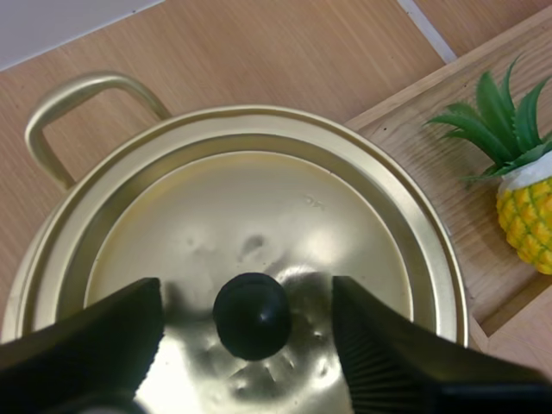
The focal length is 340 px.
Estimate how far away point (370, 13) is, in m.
0.259
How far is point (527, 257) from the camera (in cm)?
20.1
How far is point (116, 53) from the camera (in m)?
0.226
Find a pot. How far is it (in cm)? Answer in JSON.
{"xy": [217, 194], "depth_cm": 14.3}
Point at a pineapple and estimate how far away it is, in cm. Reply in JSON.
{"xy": [501, 128], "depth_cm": 19.2}
